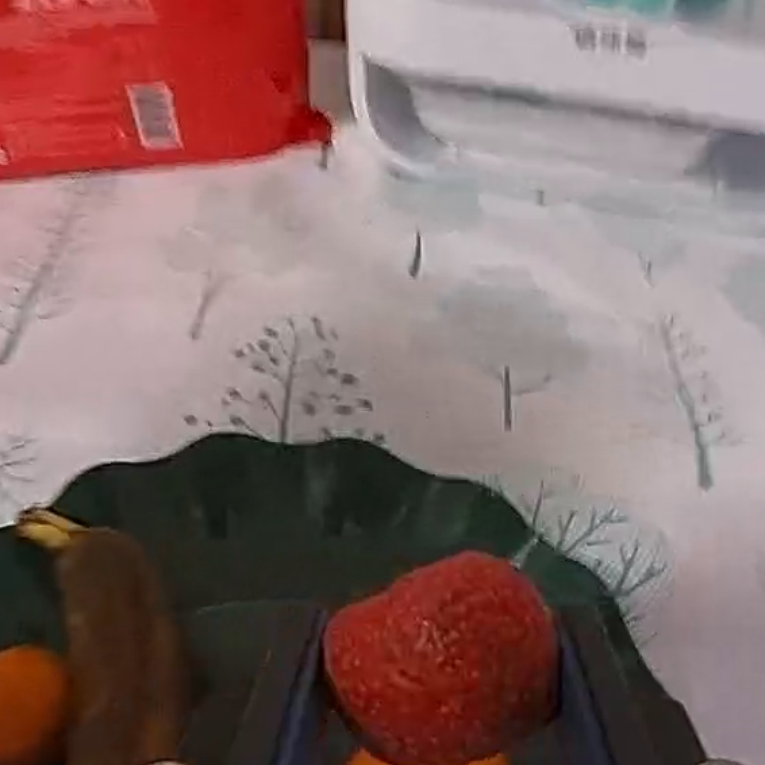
(1) Tell me if the bumpy red strawberry-like fruit would slide into a 71 millimetres opening without touching the sides.
Solution: Yes.
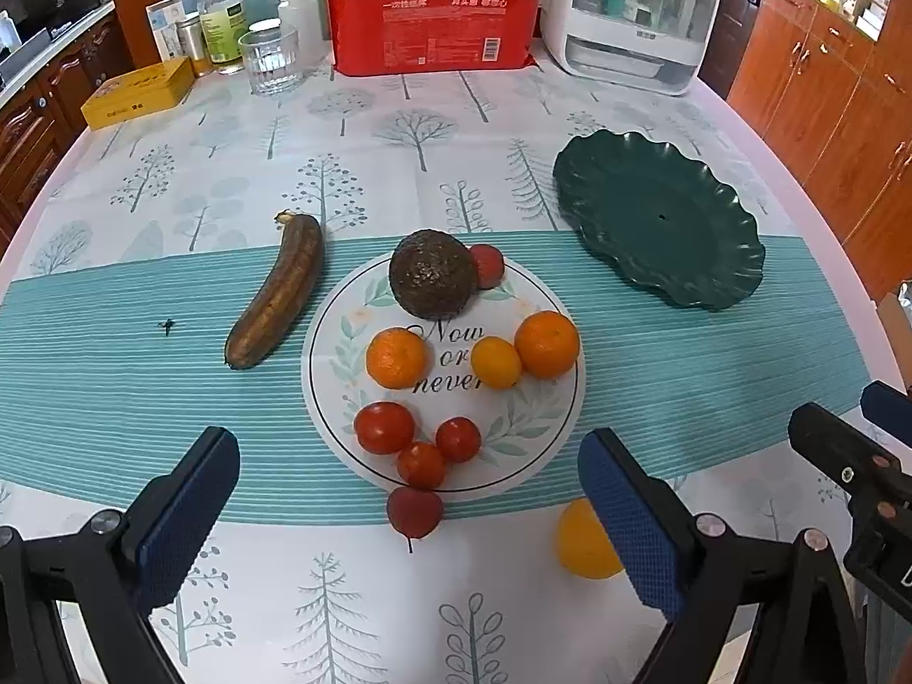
(2) Tell me if the avocado would slide into a 30 millimetres opening without touching the sides.
Solution: No.
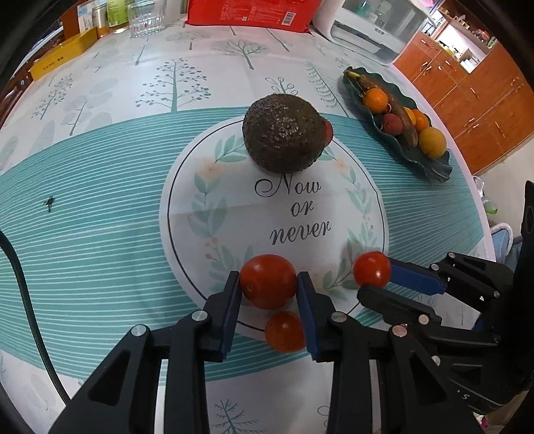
(3) Tell me if the large tomato at (267, 277) would slide into a 70 millimetres opening without touching the sides.
Solution: Yes.
